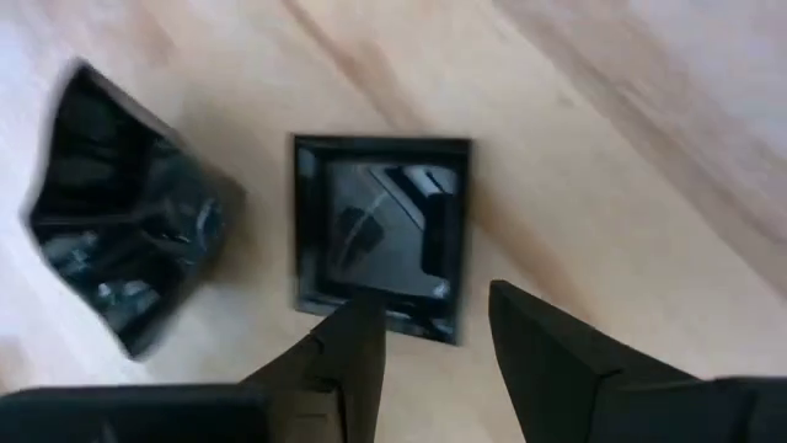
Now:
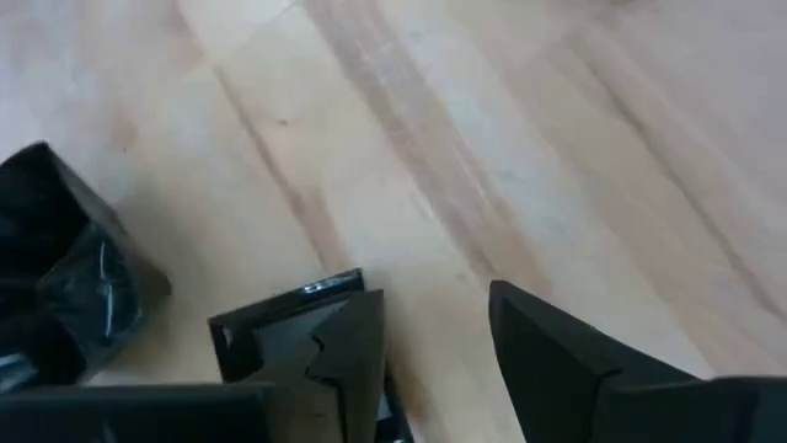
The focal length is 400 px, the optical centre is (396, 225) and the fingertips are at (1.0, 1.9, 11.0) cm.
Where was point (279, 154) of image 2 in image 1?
[321, 19]
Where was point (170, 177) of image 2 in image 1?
[216, 77]
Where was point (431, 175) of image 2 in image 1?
out of view
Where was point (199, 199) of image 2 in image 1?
[251, 93]
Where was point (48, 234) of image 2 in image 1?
[132, 156]
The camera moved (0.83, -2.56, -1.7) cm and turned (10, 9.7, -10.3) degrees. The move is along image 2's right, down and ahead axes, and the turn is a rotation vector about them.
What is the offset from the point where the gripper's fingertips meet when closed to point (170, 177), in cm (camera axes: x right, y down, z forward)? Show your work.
Match in image 1: (216, 77)
Lens distortion: small
With the camera's turn undone = (216, 77) rotated by (-10, -9.7, 10.3) degrees = (166, 106)
Shift in y = 106 - 177 = -71 px
Pixels from centre = 106 - 225 = -119 px
Depth = (focal length * move down - pixels from centre * move ahead) / shift = (400 * (-2.56) - (-119) * (-1.7)) / (-71) = (-1024 - 202.3) / (-71) = -1226.3 / (-71) = 17.3 cm
Right of the camera = (x - centre x) * depth / focal length = (170 - 396) * 17.3 / 400 = -9.8 cm
Down from the camera = (y - centre y) * depth / focal length = (177 - 225) * 17.3 / 400 = -2.1 cm
From the fingertips = (right, down, depth) - fingertips = (-9.8, -2.1, 17.3) - (1.0, 1.9, 11.0) = (-10.8, -4.0, 6.3) cm
Would the fingertips close on that exact spot? no
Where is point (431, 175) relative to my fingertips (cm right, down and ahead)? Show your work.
Match in image 1: out of view, so can't triangulate
Depth by eye ~ 14.3 cm
Right of the camera = (x - centre x) * depth / focal length = (431 - 396) * 14.3 / 400 = 1.3 cm
Down from the camera = (y - centre y) * depth / focal length = (175 - 225) * 14.3 / 400 = -1.8 cm
From the fingertips = (right, down, depth) - fingertips = (1.3, -1.8, 14.3) - (1.0, 1.9, 11.0) = (0.3, -3.7, 3.3) cm
Would the fingertips close on that exact spot? no
